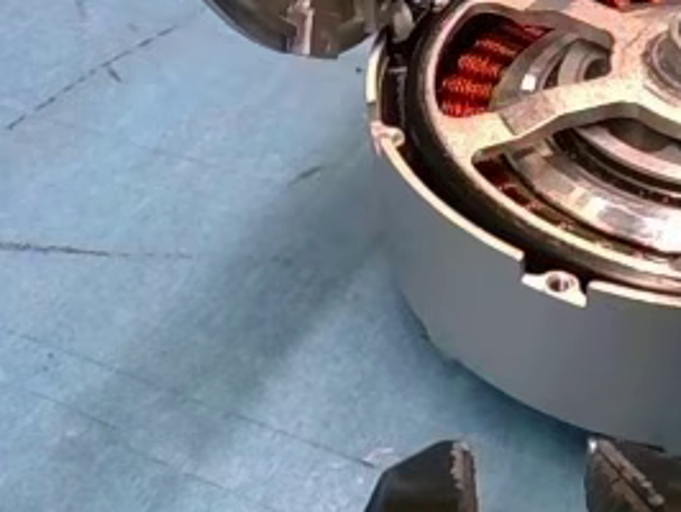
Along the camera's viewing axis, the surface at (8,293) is seventeen centimetres out.
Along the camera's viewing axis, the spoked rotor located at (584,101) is fourteen centimetres out.
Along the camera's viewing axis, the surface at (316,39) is thirteen centimetres out.
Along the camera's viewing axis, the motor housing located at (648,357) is eleven centimetres out.
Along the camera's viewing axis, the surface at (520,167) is thirteen centimetres out.
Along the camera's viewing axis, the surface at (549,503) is thirteen centimetres out.
